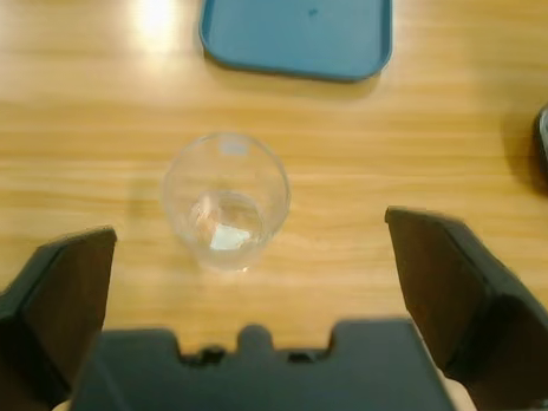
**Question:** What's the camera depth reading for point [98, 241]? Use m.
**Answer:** 0.104

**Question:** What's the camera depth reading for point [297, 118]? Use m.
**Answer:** 0.315

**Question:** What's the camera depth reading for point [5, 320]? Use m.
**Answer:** 0.064

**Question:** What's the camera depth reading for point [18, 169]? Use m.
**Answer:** 0.270

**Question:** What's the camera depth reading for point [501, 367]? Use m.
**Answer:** 0.074

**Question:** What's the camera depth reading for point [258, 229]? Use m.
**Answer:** 0.272

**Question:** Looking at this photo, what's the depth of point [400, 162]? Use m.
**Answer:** 0.311

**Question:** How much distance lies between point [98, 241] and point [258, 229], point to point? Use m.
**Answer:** 0.173

